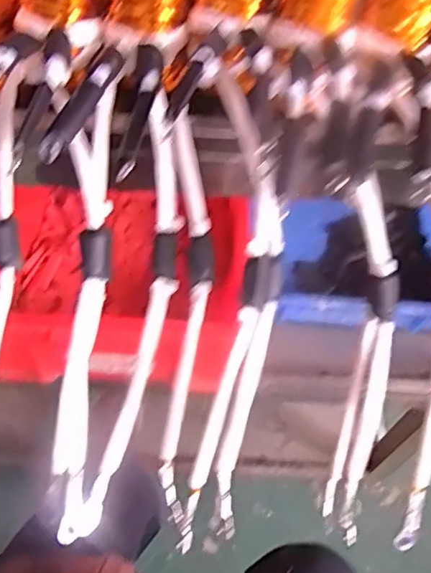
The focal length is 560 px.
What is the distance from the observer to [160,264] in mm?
344

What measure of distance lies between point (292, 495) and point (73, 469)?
923 millimetres

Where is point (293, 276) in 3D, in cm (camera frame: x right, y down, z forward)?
(11.3, -1.6, 82.1)

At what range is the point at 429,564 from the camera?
43.95 inches

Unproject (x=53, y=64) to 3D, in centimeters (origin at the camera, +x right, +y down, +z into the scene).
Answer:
(-9.0, -12.4, 30.4)

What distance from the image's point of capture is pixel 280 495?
115.8 cm

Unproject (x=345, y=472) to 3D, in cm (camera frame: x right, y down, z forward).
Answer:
(7.6, 11.0, 33.7)

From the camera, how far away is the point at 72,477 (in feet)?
1.05

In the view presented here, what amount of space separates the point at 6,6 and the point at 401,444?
0.82 metres

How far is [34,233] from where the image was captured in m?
0.72

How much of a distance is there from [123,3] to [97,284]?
0.17m

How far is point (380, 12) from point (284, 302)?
1.371 feet

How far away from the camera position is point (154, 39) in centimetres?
33.8

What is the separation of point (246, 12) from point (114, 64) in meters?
0.09

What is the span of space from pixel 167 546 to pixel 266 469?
24.9 cm

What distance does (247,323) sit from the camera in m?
0.30

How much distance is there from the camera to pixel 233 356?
0.30 meters

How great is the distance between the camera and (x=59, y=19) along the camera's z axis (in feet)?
1.12
